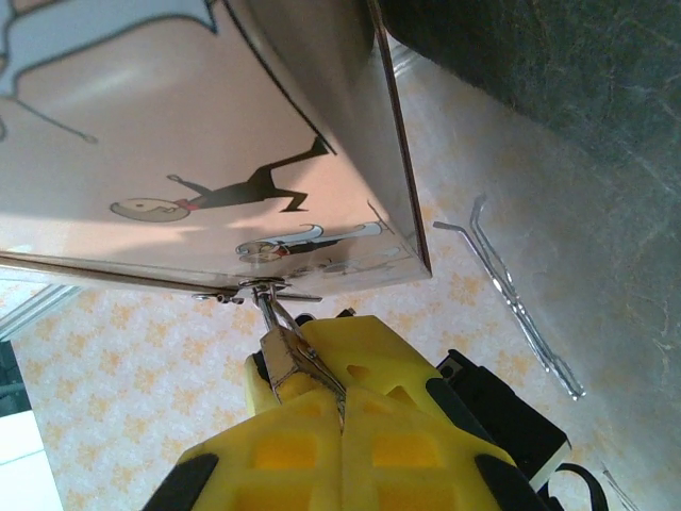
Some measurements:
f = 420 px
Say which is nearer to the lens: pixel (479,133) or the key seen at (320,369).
The key seen at (320,369)
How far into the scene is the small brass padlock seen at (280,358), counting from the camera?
4.2 in
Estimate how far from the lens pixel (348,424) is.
2.9 in
